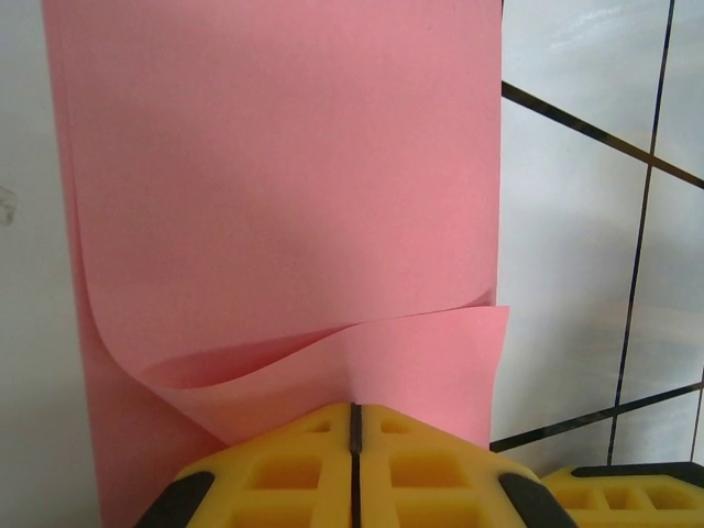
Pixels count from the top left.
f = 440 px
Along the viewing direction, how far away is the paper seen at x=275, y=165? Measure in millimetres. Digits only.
79

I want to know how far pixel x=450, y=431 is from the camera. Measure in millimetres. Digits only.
114

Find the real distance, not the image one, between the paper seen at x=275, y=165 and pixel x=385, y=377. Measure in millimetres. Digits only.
53

